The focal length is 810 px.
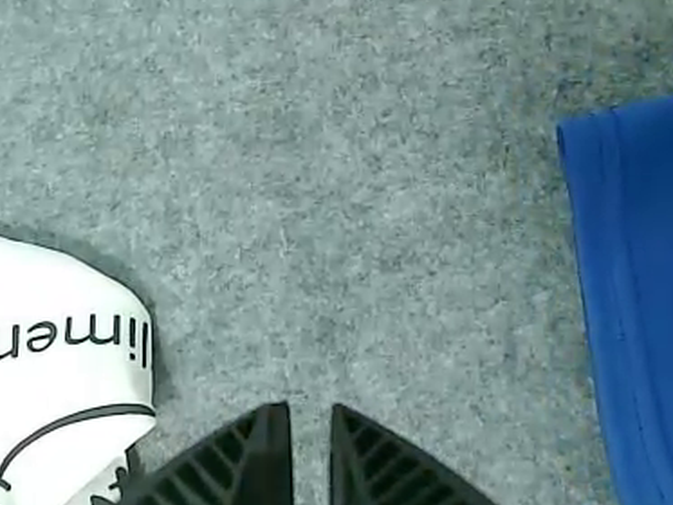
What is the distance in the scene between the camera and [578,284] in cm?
28.5

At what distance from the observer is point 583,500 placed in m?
0.28

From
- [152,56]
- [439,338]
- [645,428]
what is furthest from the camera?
[152,56]

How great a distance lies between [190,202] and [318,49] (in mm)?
76

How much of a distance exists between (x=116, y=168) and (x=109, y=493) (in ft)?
0.41

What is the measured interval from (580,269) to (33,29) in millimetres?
237

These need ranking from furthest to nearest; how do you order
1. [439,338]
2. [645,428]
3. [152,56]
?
[152,56]
[439,338]
[645,428]

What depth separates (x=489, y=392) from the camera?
11.28 inches

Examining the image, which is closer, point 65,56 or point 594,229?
point 594,229

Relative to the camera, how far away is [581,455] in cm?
27.8

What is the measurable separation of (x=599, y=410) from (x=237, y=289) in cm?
13.7

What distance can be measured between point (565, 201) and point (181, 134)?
0.15 meters

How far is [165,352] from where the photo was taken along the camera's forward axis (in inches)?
12.26

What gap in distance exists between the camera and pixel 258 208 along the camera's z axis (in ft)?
1.02

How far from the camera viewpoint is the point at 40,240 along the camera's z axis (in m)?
0.33

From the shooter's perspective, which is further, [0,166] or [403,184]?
[0,166]

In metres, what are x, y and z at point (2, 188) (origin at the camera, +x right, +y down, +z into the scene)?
(-0.136, -0.026, 0.334)

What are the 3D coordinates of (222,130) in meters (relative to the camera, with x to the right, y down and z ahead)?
(-0.044, -0.047, 0.317)

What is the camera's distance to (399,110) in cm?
30.5

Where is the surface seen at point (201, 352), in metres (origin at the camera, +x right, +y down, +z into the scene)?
(-0.052, 0.038, 0.308)

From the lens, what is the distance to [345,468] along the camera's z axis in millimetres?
120

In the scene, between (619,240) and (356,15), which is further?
(356,15)

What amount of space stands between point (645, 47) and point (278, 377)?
6.90 inches
